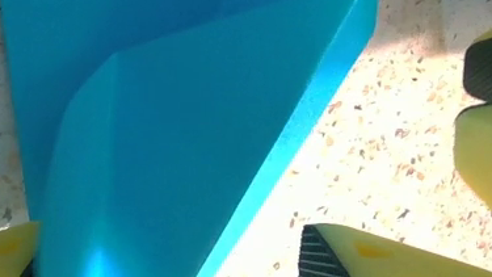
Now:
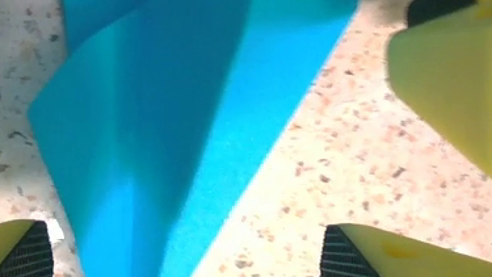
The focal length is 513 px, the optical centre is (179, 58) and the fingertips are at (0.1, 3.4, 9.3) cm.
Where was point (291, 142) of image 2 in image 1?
[287, 189]
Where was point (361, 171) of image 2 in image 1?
[363, 217]
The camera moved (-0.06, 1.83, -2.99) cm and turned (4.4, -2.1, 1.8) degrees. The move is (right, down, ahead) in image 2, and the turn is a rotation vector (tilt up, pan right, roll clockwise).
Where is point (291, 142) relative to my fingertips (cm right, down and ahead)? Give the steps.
In image 1: (287, 189)
Lens distortion: small
Without the rotation = (287, 189) rotated by (-4.4, 2.1, -1.8) degrees = (314, 229)
Disparity in y = 229 - 142 = 87 px
Pixels from centre = 229 - 58 = 171 px
Depth = (focal length × move down - pixels from centre × move ahead) / disparity = (513 × 1.83 - 171 × (-2.99)) / 87 = (938.79 - (-511.29)) / 87 = 1450.08 / 87 = 16.7 cm
Right of the camera = (x - centre x) × depth / focal length = (291 - 179) × 16.7 / 513 = 3.6 cm
Down from the camera = (y - centre y) × depth / focal length = (142 - 58) × 16.7 / 513 = 2.7 cm
Offset = (right, down, depth) - fingertips = (3.6, 2.7, 16.7) - (0.1, 3.4, 9.3) = (3.5, -0.7, 7.4) cm
If I closed now, would that point be between the fingertips? no
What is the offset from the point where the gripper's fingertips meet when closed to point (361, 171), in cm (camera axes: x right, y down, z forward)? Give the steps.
In image 1: (363, 217)
Lens distortion: small
Without the rotation = (363, 217) rotated by (-4.4, 2.1, -1.8) degrees = (396, 258)
Disparity in y = 258 - 171 = 87 px
Pixels from centre = 258 - 58 = 200 px
Depth = (focal length × move down - pixels from centre × move ahead) / disparity = (513 × 1.83 - 200 × (-2.99)) / 87 = (938.79 - (-598)) / 87 = 1536.79 / 87 = 17.7 cm
Right of the camera = (x - centre x) × depth / focal length = (361 - 179) × 17.7 / 513 = 6.3 cm
Down from the camera = (y - centre y) × depth / focal length = (171 - 58) × 17.7 / 513 = 3.9 cm
Offset = (right, down, depth) - fingertips = (6.3, 3.9, 17.7) - (0.1, 3.4, 9.3) = (6.2, 0.5, 8.4) cm
If I closed now, would that point be between the fingertips? no
